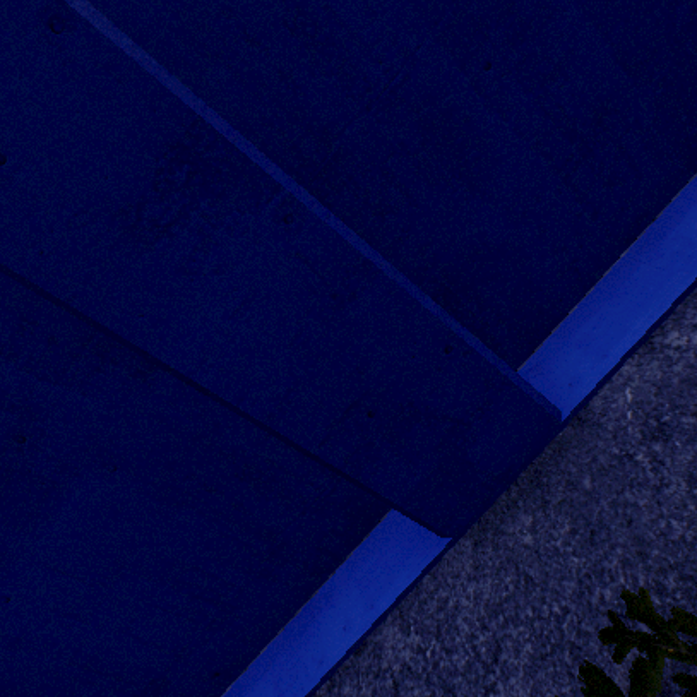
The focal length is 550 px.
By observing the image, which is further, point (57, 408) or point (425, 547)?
point (425, 547)

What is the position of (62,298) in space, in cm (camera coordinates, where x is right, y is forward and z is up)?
(-113, 208, 20)

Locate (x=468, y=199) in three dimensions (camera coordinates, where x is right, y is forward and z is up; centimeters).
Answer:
(64, 299, 82)

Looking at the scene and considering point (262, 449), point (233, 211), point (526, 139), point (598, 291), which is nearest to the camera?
point (233, 211)

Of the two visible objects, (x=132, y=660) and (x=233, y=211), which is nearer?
(x=233, y=211)

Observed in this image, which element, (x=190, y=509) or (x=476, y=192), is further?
(x=190, y=509)

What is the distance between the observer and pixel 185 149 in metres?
1.99

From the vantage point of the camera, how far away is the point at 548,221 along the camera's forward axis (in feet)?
10.5

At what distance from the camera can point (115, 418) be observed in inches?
113

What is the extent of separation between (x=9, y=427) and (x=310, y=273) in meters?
1.77

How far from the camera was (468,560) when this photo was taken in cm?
319

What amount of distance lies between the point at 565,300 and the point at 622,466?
3.53 ft

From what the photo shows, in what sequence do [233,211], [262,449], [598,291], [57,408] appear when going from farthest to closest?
[598,291] > [262,449] > [57,408] > [233,211]

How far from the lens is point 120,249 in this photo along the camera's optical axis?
81.4 inches

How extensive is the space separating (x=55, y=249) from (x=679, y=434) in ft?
9.42

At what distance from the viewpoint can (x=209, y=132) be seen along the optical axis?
1.99m

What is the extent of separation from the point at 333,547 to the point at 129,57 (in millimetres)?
3083

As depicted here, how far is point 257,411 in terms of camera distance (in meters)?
2.55

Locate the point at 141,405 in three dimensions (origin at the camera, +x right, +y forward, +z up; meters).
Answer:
(-1.12, 2.90, -0.29)

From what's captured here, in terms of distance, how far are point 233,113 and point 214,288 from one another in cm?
86

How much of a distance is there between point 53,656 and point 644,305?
407cm

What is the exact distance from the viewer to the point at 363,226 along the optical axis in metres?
2.87

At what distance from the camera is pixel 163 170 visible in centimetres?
200
